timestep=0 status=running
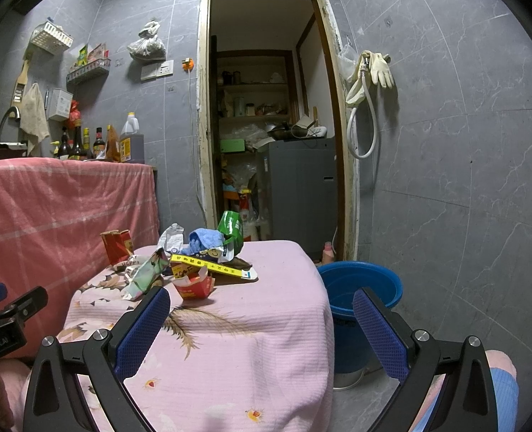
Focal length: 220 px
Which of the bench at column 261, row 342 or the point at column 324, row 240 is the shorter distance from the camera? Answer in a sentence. Depth-wise, of the bench at column 261, row 342 and the point at column 324, row 240, the nearer is the bench at column 261, row 342.
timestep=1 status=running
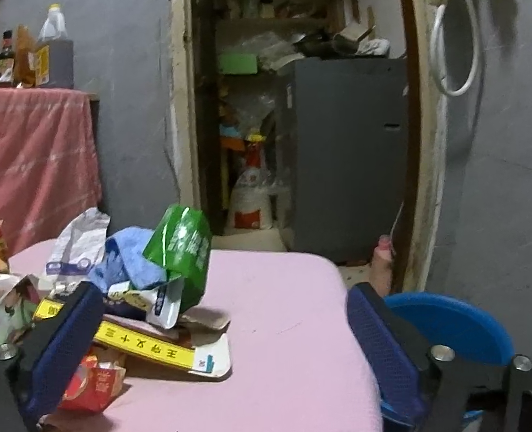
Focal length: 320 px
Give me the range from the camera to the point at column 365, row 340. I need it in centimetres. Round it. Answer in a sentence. The point at column 365, row 340 lies at roughly 9 centimeters from the camera.
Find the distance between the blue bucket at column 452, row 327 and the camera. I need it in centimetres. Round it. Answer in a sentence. The blue bucket at column 452, row 327 appears at a camera distance of 46 centimeters.
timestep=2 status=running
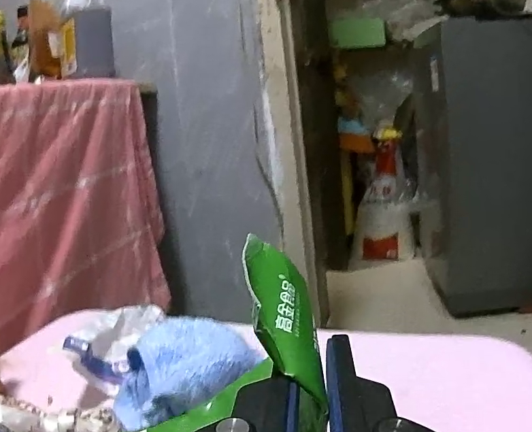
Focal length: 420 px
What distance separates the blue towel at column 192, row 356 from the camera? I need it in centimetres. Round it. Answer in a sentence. From the lens, the blue towel at column 192, row 356 is about 20 centimeters away.
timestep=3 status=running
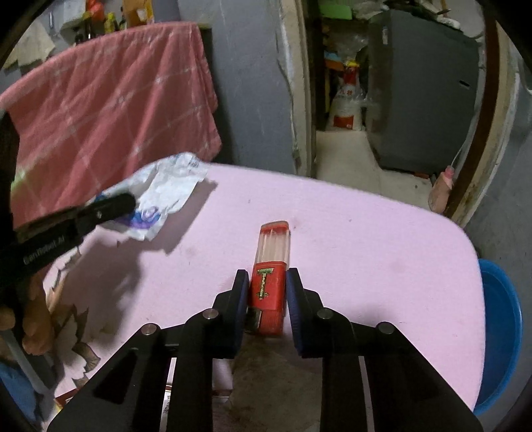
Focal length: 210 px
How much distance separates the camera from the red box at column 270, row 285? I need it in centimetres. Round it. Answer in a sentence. The depth of the red box at column 270, row 285 is 12 centimeters.
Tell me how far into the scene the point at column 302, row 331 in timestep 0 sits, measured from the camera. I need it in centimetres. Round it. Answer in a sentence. The point at column 302, row 331 in timestep 0 has a depth from the camera of 24 centimeters.
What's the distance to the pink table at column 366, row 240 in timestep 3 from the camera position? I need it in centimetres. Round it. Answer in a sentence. The camera is separated from the pink table at column 366, row 240 in timestep 3 by 14 centimeters.
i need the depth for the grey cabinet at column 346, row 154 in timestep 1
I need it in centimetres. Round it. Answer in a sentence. The camera depth at the grey cabinet at column 346, row 154 in timestep 1 is 121 centimeters.
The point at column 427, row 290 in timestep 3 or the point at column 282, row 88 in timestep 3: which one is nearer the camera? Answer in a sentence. Between the point at column 427, row 290 in timestep 3 and the point at column 282, row 88 in timestep 3, the one that comes first in depth is the point at column 427, row 290 in timestep 3.
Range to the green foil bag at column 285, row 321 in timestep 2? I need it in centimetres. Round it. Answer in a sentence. The green foil bag at column 285, row 321 in timestep 2 has a depth from the camera of 11 centimeters.
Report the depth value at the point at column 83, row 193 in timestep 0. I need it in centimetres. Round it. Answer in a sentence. The point at column 83, row 193 in timestep 0 is at a depth of 38 centimeters.
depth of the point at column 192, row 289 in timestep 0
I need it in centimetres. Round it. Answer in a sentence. The camera is separated from the point at column 192, row 289 in timestep 0 by 28 centimeters.
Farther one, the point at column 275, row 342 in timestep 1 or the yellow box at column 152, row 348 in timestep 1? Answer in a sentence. For the point at column 275, row 342 in timestep 1 versus the yellow box at column 152, row 348 in timestep 1, the deeper object is the point at column 275, row 342 in timestep 1.
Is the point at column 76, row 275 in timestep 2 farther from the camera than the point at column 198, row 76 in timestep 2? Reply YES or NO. NO
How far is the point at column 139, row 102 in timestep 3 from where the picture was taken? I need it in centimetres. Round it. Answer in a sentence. The point at column 139, row 102 in timestep 3 sits 28 centimeters from the camera.
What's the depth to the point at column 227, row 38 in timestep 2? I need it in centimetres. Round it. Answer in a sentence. The depth of the point at column 227, row 38 in timestep 2 is 70 centimeters.
